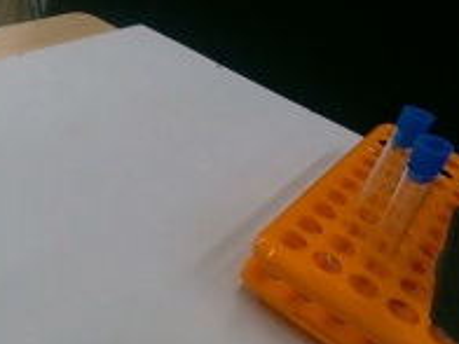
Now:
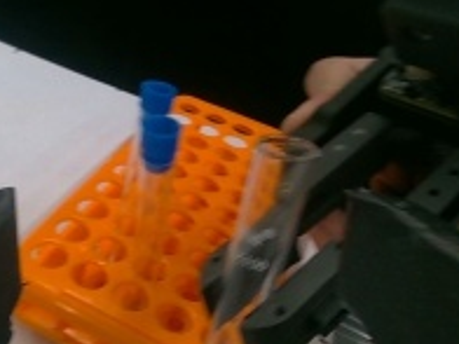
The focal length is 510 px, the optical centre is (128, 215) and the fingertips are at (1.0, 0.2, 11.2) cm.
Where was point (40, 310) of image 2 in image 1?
[280, 282]
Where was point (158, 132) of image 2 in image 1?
[430, 148]
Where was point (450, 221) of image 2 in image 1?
out of view
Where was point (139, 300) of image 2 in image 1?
[371, 289]
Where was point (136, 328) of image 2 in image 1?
[371, 311]
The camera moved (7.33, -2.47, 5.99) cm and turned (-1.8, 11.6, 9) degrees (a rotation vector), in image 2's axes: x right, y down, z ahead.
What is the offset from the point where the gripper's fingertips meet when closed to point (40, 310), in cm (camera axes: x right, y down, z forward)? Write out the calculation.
Same point in image 1: (280, 282)
Lens distortion: small
With the camera's turn undone = (280, 282) rotated by (1.8, -11.6, -9) degrees = (180, 248)
Disparity in x = 180 - 40 = 140 px
Pixels from centre = 180 - 128 = 52 px
Depth = (focal length × move right - pixels from centre × move ahead) / disparity = (510 × 7.33 - 52 × 5.99) / 140 = (3738.3 - 311.48) / 140 = 3426.82 / 140 = 24.5 cm
Right of the camera = (x - centre x) × depth / focal length = (40 - 128) × 24.5 / 510 = -4.2 cm
Down from the camera = (y - centre y) × depth / focal length = (310 - 215) × 24.5 / 510 = 4.6 cm
Offset = (right, down, depth) - fingertips = (-4.2, 4.6, 24.5) - (1.0, 0.2, 11.2) = (-5.2, 4.4, 13.3) cm
Between the fingers? no
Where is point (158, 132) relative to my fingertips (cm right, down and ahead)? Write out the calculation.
Same point in image 1: (430, 148)
Lens distortion: small
With the camera's turn undone = (430, 148) rotated by (1.8, -11.6, -9) degrees = (292, 103)
Disparity in x = 292 - 158 = 134 px
Pixels from centre = 292 - 128 = 164 px
Depth = (focal length × move right - pixels from centre × move ahead) / disparity = (510 × 7.33 - 164 × 5.99) / 134 = (3738.3 - 982.36) / 134 = 2755.94 / 134 = 20.6 cm
Right of the camera = (x - centre x) × depth / focal length = (158 - 128) × 20.6 / 510 = 1.2 cm
Down from the camera = (y - centre y) × depth / focal length = (132 - 215) × 20.6 / 510 = -3.4 cm
Offset = (right, down, depth) - fingertips = (1.2, -3.4, 20.6) - (1.0, 0.2, 11.2) = (0.2, -3.6, 9.4) cm
Between the fingers? no
